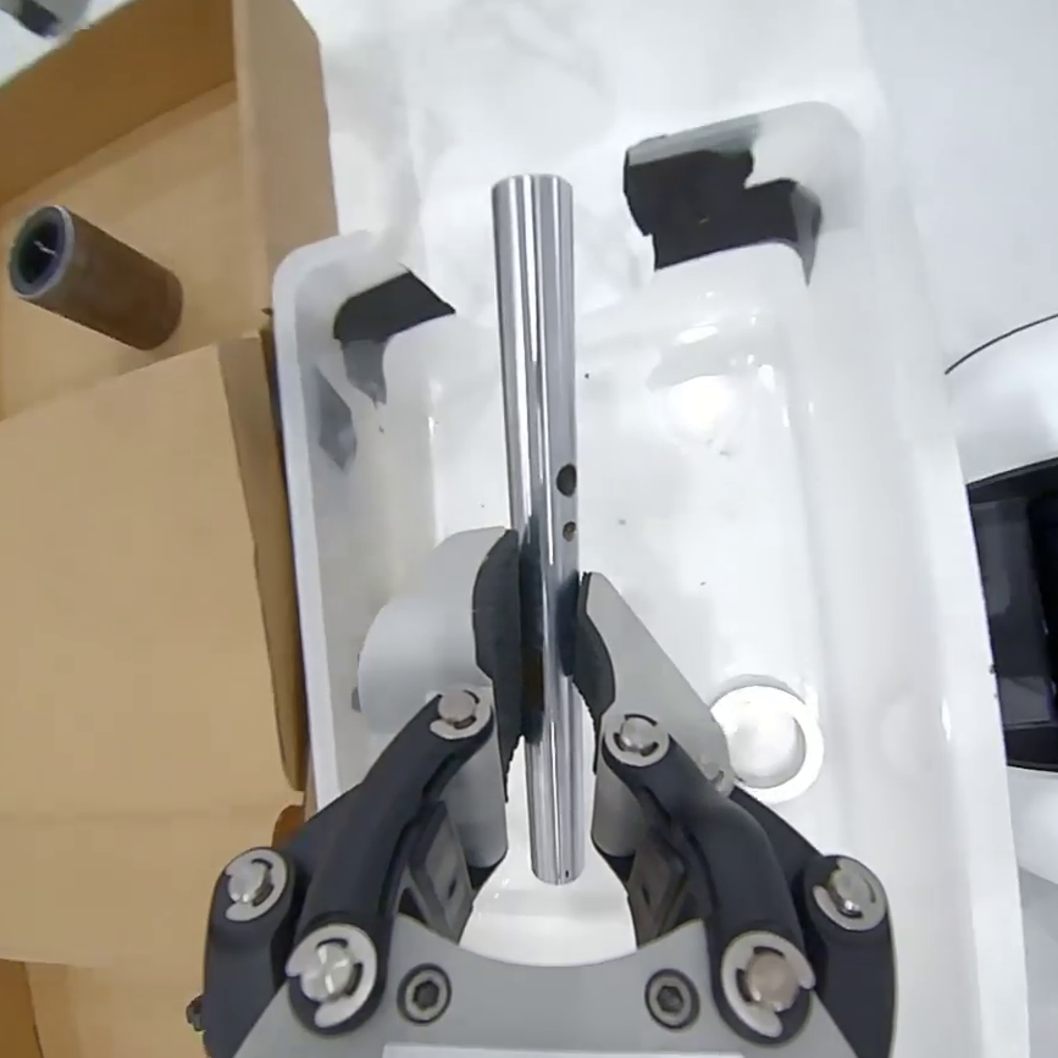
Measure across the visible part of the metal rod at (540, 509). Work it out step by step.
Actual size: about 16.1 cm
Edge pixels: (531, 175), (552, 883)
Apparent size = sqrt((552 - 531)^2 + (883 - 175)^2) = 708 px
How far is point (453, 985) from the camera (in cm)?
6.1
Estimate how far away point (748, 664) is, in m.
0.255
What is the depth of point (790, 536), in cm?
25.3
